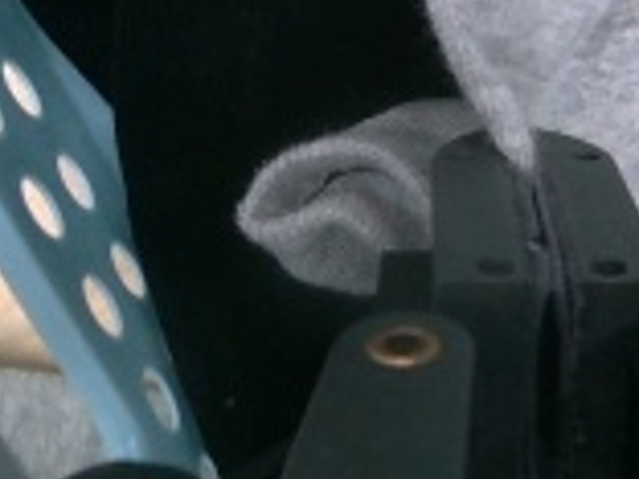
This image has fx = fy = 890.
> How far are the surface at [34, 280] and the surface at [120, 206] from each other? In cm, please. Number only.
3.1
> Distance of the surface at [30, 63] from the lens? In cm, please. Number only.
13.1
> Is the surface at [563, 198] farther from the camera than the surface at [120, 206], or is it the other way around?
surface at [120, 206]
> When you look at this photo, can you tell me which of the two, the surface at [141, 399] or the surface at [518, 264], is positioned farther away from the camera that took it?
surface at [141, 399]
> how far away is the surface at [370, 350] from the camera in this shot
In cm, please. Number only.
7.2
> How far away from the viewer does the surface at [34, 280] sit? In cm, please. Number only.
10.9
